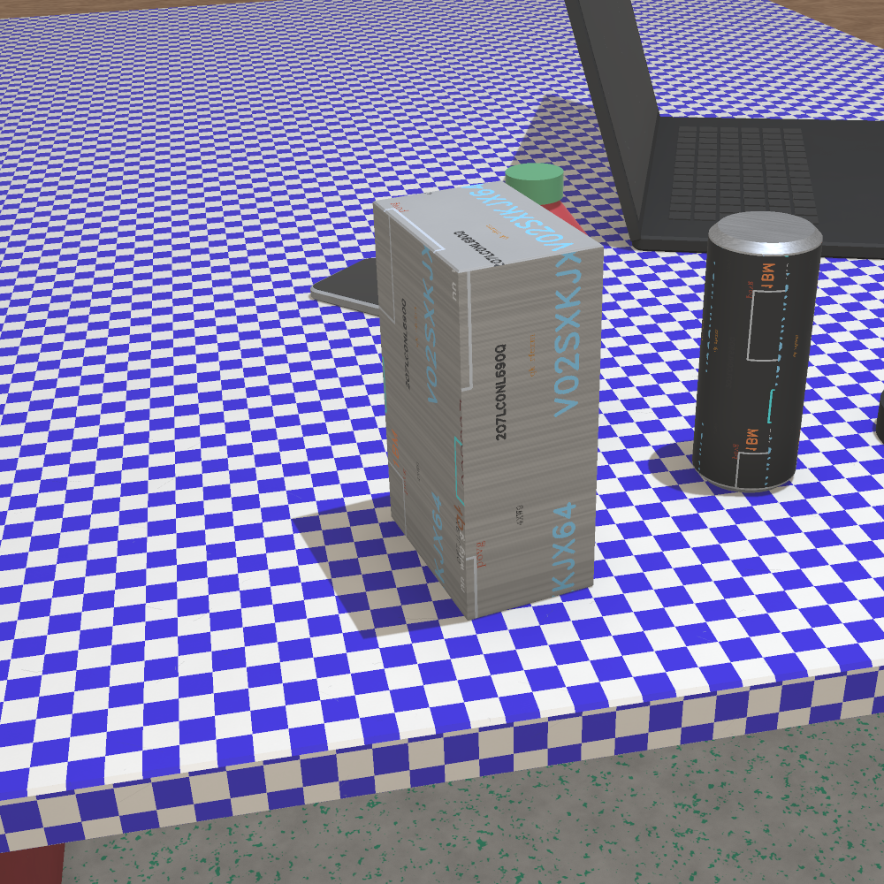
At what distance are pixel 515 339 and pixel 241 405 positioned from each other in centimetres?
28.9

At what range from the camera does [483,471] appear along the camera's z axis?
0.54 metres

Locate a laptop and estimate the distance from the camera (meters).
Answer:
(721, 155), 1.127 meters

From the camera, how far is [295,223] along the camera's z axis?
1043 mm

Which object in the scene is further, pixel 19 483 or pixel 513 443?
pixel 19 483

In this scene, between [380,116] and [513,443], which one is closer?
[513,443]

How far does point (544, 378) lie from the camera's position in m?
0.53

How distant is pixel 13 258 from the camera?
99.2cm

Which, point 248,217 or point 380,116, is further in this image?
point 380,116

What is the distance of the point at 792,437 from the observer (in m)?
0.64

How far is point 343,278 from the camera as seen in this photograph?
91.2 cm

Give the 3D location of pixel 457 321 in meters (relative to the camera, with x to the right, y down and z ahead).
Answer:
(0.006, -0.047, 0.501)

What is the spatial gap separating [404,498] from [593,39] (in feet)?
1.50

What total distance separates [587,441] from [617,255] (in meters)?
0.43

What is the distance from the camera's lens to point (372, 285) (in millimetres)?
898

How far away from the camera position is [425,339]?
0.54 m

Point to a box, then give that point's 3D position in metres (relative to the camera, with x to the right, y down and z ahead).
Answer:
(491, 391), at (0.020, -0.020, 0.519)

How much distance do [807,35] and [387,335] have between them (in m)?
1.21

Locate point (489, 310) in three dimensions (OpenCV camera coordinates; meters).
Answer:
(0.018, -0.051, 0.502)
